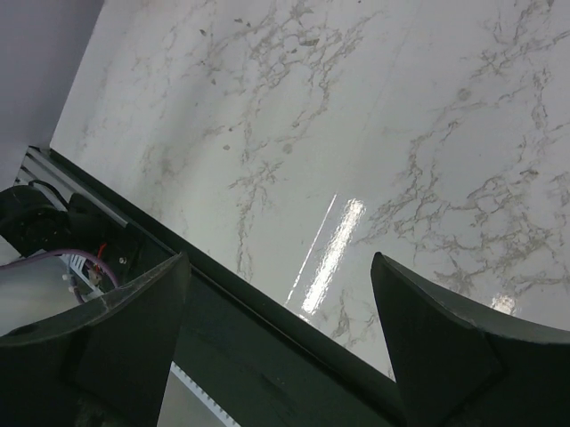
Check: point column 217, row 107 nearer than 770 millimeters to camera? Yes.
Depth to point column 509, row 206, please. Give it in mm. 307 millimeters.
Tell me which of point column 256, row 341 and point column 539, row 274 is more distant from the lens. Point column 256, row 341.
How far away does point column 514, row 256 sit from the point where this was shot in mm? 301 millimeters.
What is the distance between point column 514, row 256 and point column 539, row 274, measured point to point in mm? 23 millimeters.
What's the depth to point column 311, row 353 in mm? 379 millimeters.
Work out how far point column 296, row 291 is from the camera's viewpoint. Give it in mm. 394 millimeters.
